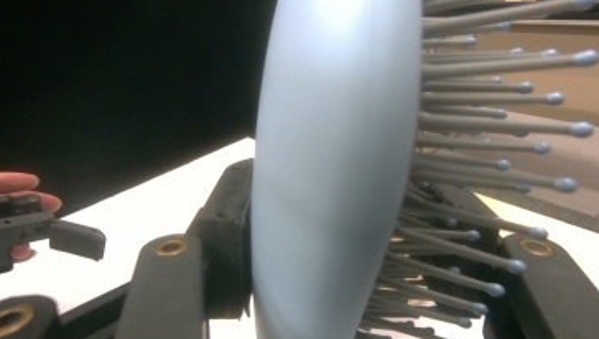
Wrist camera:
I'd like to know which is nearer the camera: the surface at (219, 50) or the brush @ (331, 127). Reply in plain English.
Comparing how far the surface at (219, 50) and the brush @ (331, 127) are from the camera, the nearer is the brush @ (331, 127).

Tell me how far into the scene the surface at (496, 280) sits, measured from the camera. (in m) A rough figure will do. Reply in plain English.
Seen from the camera, the surface at (496, 280) lies at a depth of 0.07 m.

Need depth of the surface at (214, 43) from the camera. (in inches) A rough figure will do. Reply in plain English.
The surface at (214, 43) has a depth from the camera of 55 in.

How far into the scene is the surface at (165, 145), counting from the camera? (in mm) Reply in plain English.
The surface at (165, 145) appears at a camera distance of 1381 mm.

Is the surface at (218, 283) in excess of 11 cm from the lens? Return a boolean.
false

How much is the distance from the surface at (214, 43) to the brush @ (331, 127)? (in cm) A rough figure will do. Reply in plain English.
Measured point to point, the surface at (214, 43) and the brush @ (331, 127) are 148 cm apart.

